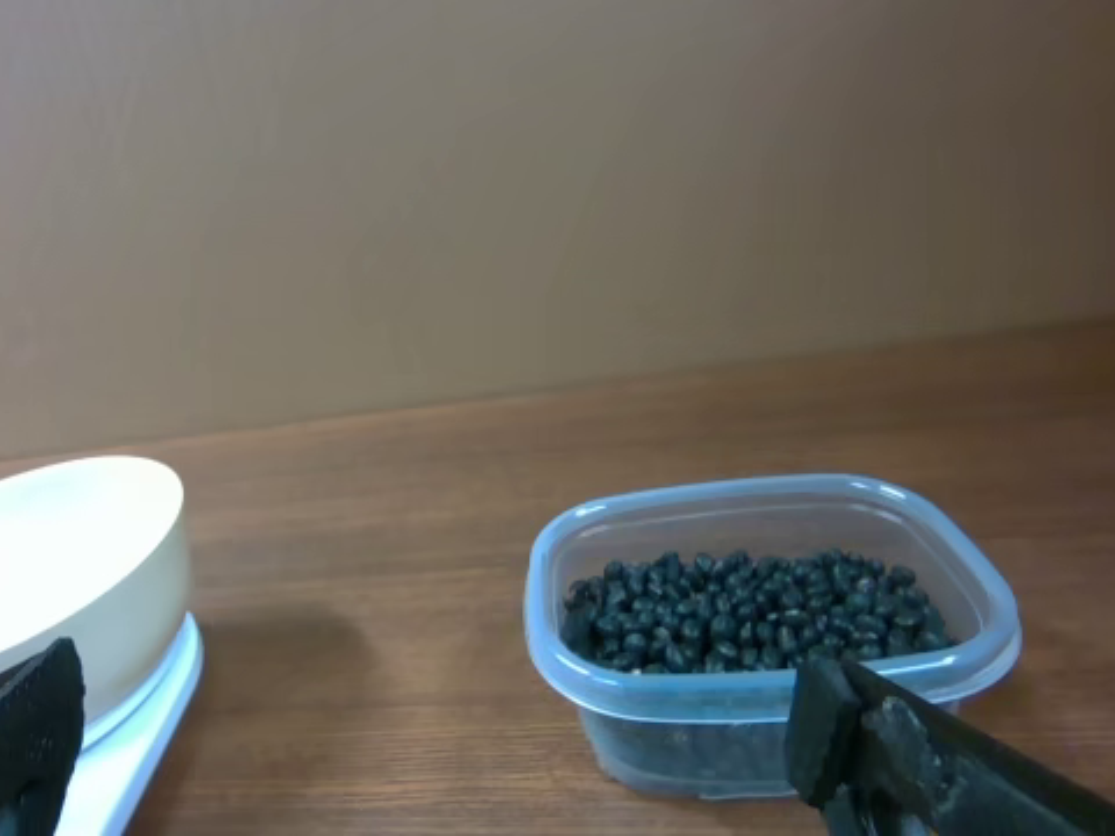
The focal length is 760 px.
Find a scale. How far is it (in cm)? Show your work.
Pixel: (126, 739)
Edge pixels: (107, 715), (165, 744)
Apparent size = sqrt((165 - 107)^2 + (744 - 715)^2) = 65 px
Actual size: about 2.8 cm
Distance = focal length * actual size / apparent size = 760 * 2.8 / 65 = 32.7 cm
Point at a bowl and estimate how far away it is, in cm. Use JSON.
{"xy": [45, 558], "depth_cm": 40.7}
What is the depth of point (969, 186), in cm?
53.5
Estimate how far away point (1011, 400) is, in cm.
48.4
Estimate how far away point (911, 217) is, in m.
0.547
